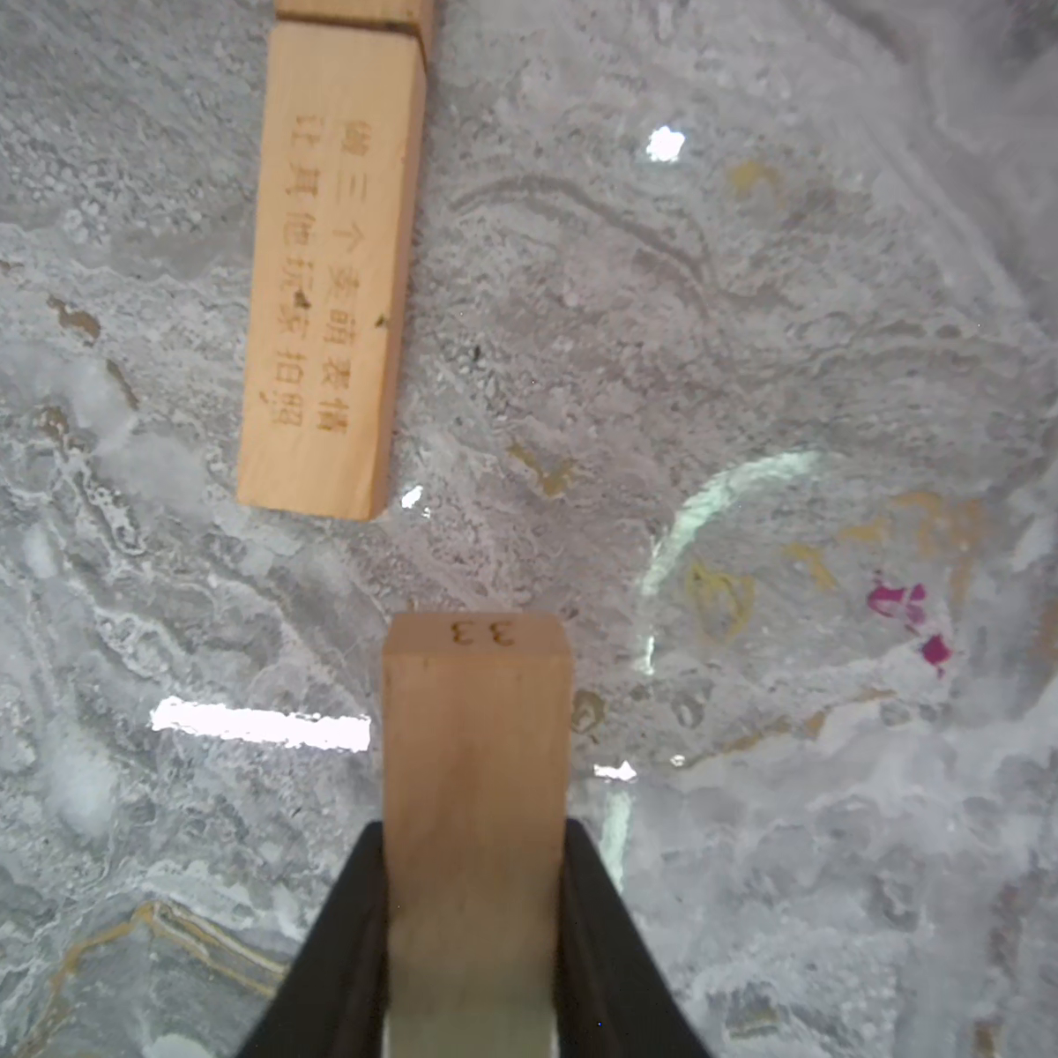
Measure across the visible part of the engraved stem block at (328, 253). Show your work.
Physical size: about 2.7 cm
Opposite edges: (254, 246), (409, 262)
Apparent size = sqrt((409 - 254)^2 + (262 - 246)^2) = 156 px
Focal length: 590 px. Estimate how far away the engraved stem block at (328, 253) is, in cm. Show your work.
Distance from the camera = focal length * physical size / apparent size = 590 * 2.7 / 156 = 10.2 cm
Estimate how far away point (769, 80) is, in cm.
10.8
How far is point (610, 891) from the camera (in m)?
0.078
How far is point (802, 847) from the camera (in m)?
0.124
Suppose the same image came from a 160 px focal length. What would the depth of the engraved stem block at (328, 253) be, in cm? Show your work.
Distance from the camera = focal length * physical size / apparent size = 160 * 2.7 / 156 = 2.8 cm
